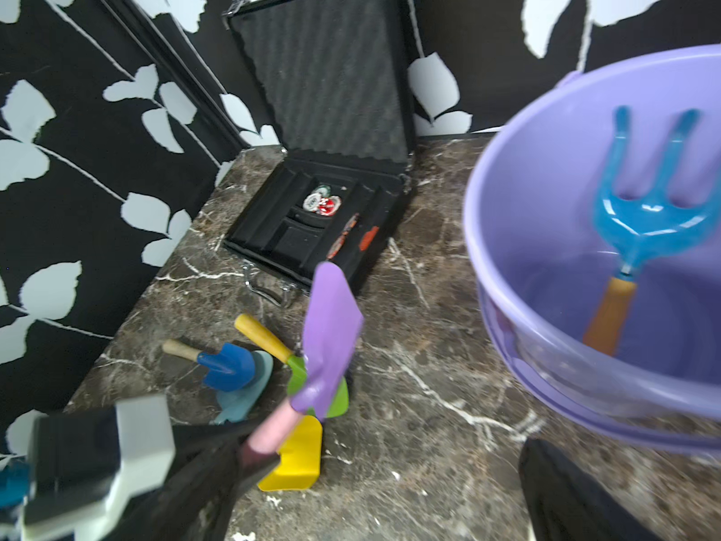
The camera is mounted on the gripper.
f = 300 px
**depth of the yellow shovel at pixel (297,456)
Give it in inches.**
It's about 13.1 inches away.

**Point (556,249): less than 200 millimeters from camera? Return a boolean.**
false

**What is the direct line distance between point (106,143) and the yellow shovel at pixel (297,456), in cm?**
Straight line: 64.6 centimeters.

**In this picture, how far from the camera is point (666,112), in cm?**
About 20.0 centimeters.

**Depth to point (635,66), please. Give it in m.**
Maybe 0.193 meters.

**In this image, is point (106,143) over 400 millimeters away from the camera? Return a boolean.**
true

